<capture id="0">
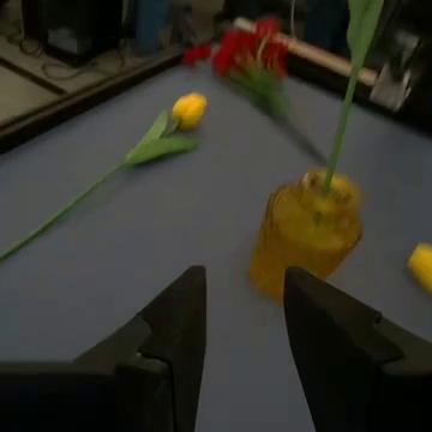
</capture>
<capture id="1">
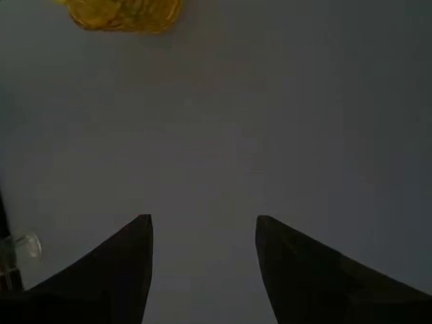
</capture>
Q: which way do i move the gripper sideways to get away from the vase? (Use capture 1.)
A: Right
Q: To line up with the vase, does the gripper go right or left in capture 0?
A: Right
